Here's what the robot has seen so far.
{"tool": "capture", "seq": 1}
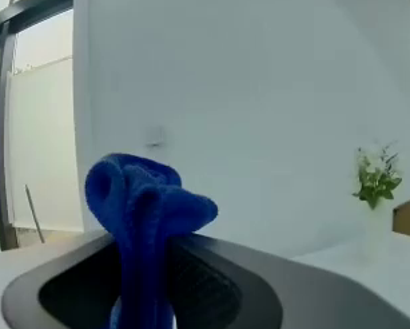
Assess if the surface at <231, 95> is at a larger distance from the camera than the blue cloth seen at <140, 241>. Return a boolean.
true
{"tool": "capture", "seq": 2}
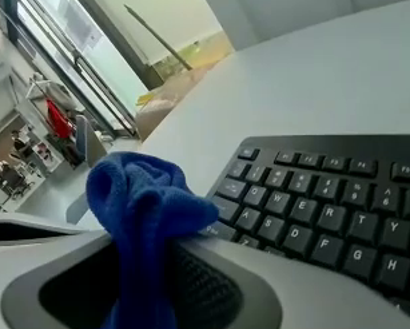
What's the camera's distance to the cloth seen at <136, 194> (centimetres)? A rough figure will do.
The cloth seen at <136, 194> sits about 9 cm away.
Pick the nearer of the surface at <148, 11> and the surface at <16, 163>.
Closer: the surface at <148, 11>
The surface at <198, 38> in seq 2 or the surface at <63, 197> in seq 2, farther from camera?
The surface at <63, 197> in seq 2 is the more distant one.
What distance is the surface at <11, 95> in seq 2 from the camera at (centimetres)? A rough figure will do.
Its depth is about 300 cm.
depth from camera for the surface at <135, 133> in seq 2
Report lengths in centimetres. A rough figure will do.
245 cm.
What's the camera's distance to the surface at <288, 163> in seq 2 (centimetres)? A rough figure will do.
Looks like 17 cm.
